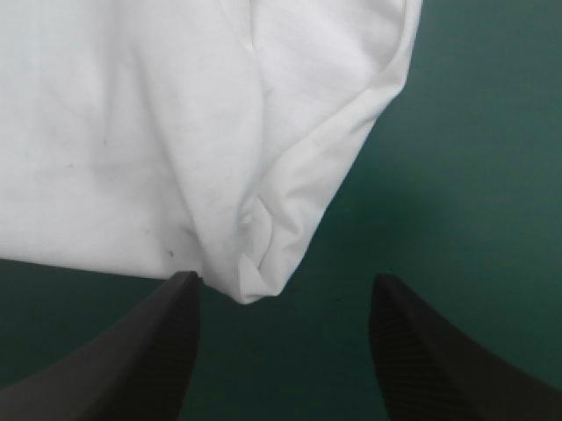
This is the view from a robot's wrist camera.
Would the teal-green cover at column 475, row 132 remain out ahead of the end effector after it moves 4 cm forward? Yes or no? -> Yes
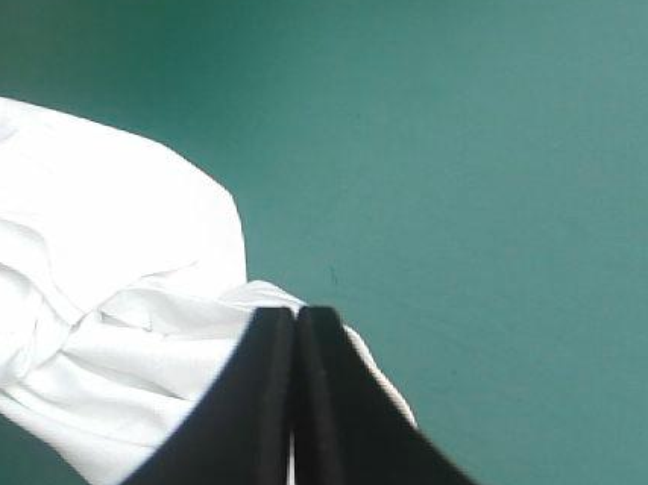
Would the twisted T-shirt at column 46, row 290 remain out ahead of the end effector after it moves 10 cm forward? Yes or no? -> Yes
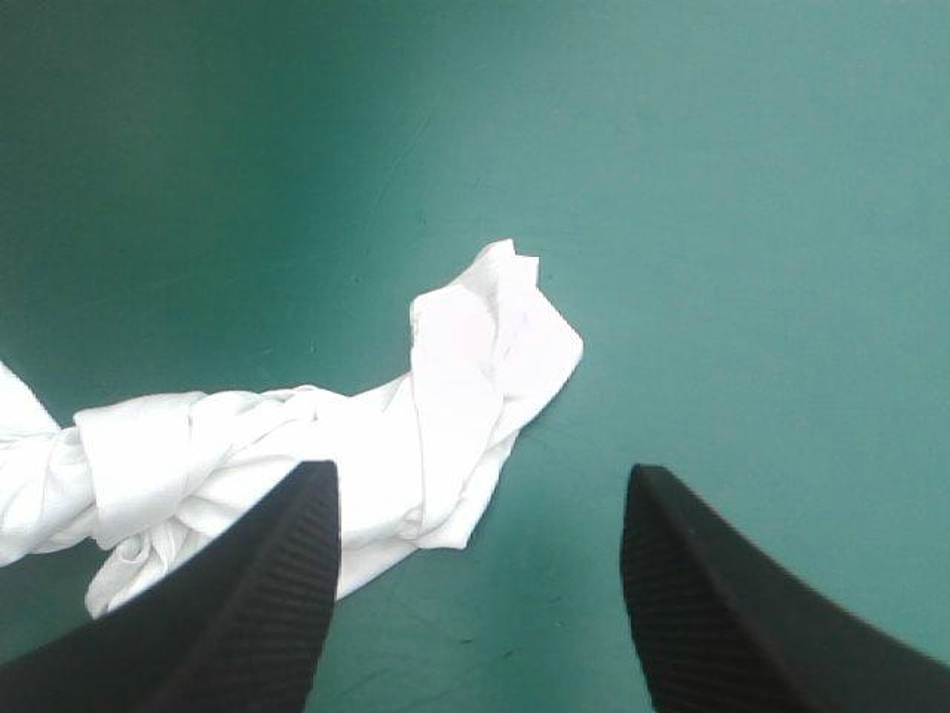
Would the T-shirt at column 447, row 401 remain out ahead of the end effector after it moves 50 cm forward? Yes or no? -> No
